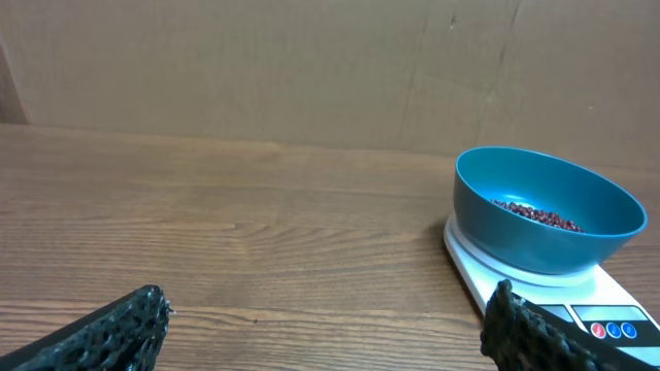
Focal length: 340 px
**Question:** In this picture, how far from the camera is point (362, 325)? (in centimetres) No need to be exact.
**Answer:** 29 cm

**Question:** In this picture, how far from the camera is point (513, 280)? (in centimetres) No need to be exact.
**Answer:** 32 cm

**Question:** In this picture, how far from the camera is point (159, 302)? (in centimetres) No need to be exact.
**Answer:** 9 cm

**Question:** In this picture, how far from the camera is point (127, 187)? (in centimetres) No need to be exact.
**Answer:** 44 cm

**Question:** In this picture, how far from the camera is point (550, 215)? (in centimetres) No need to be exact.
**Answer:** 37 cm

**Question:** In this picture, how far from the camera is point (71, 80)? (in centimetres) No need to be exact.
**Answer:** 55 cm

